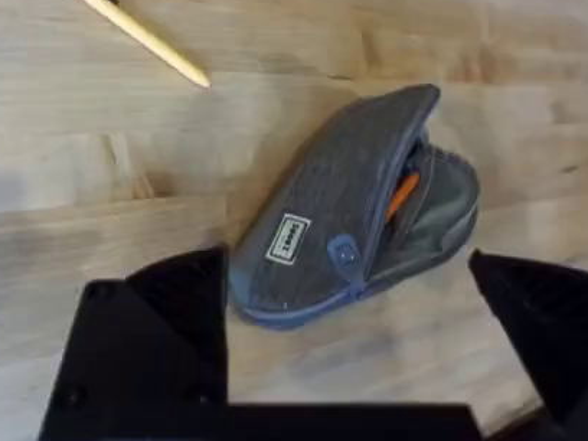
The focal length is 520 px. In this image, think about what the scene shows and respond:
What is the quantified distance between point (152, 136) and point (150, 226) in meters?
0.064

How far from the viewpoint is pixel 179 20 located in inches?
14.88

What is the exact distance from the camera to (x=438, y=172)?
452 millimetres

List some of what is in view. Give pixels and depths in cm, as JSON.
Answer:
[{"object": "bag", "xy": [336, 216], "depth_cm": 36.5}]

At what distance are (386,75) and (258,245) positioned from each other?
233mm

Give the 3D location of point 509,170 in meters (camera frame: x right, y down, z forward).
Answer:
(0.243, -0.057, 0.634)

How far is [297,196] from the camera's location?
1.258 feet

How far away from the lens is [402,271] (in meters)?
0.405

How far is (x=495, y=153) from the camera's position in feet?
2.024

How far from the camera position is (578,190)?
732 millimetres

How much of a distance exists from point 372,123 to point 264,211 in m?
0.102

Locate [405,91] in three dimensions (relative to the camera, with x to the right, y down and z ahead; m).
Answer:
(0.082, -0.096, 0.403)

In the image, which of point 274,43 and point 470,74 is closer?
point 274,43

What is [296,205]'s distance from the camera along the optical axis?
37.9 cm

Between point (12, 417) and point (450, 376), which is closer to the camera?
point (12, 417)

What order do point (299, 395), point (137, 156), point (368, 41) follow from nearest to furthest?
point (137, 156), point (299, 395), point (368, 41)

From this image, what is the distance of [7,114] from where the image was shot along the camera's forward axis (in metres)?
0.302

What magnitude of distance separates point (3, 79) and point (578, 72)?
2.317 feet
